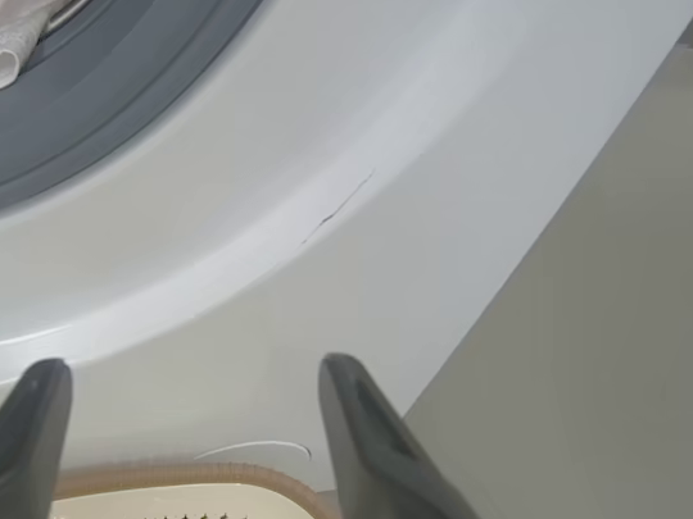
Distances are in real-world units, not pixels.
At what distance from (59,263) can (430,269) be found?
166 mm

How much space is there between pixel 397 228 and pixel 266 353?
9.0 cm

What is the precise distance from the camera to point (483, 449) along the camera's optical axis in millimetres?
606

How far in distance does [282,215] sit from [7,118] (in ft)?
0.363

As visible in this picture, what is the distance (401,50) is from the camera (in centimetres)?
22.8

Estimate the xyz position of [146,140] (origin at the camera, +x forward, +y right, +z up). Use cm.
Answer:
(21.6, -6.9, 4.2)

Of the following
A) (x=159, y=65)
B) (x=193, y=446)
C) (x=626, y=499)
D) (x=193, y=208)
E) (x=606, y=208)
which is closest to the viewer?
(x=159, y=65)

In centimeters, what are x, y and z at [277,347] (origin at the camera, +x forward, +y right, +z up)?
(30.7, -3.3, -4.5)

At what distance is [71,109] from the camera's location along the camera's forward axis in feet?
0.633

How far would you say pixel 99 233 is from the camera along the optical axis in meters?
0.235

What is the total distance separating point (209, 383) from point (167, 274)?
75 mm

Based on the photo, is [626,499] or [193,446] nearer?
[193,446]

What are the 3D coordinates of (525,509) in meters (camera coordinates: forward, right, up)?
(0.574, 0.155, -0.221)

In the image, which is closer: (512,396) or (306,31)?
(306,31)

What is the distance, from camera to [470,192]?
0.893ft

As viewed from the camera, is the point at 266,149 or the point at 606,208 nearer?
the point at 266,149

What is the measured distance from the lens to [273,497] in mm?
361

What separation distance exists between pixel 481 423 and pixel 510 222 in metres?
0.377

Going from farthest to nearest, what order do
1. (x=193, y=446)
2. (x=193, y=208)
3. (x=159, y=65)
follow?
(x=193, y=446)
(x=193, y=208)
(x=159, y=65)

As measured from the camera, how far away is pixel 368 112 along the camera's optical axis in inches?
9.43

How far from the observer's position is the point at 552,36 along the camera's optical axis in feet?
0.745

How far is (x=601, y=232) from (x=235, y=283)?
2.482ft

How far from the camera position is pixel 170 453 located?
0.348m
